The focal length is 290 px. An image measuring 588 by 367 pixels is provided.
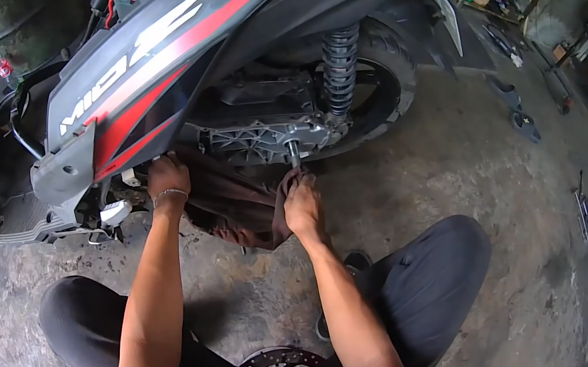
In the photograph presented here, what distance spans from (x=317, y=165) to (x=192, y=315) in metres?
0.565

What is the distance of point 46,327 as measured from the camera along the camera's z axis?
221 millimetres

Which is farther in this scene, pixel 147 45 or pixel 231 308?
pixel 231 308

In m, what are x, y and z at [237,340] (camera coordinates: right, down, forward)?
(-0.139, 0.414, 0.673)

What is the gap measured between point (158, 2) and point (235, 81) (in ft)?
0.644

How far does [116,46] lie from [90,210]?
1.348ft

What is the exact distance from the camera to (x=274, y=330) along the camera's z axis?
701mm

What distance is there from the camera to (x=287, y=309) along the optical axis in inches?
28.56

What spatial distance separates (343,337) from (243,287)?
0.423m

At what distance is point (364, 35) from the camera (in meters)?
0.434

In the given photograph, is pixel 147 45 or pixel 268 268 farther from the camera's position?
pixel 268 268

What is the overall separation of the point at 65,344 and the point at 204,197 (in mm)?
378

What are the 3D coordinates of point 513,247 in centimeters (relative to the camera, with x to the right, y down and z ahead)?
(89.2, 21.6, 89.0)

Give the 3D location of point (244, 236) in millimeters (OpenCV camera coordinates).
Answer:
(-102, 110, 587)

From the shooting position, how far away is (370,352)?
0.325m

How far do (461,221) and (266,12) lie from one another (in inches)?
14.94

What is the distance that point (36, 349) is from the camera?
1.697 ft

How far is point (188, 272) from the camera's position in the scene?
2.367 ft

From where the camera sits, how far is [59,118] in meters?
0.226

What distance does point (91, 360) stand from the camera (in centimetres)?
22.7
